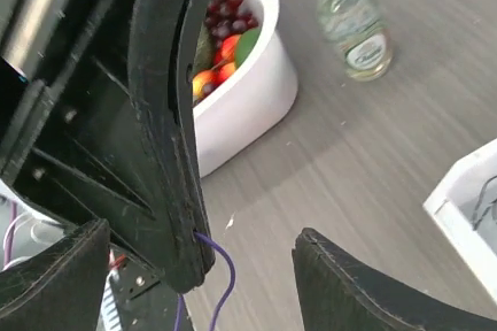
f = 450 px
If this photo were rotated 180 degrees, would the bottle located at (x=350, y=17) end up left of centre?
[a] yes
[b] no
[a]
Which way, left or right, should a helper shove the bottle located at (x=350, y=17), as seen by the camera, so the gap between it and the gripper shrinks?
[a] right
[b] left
[b]
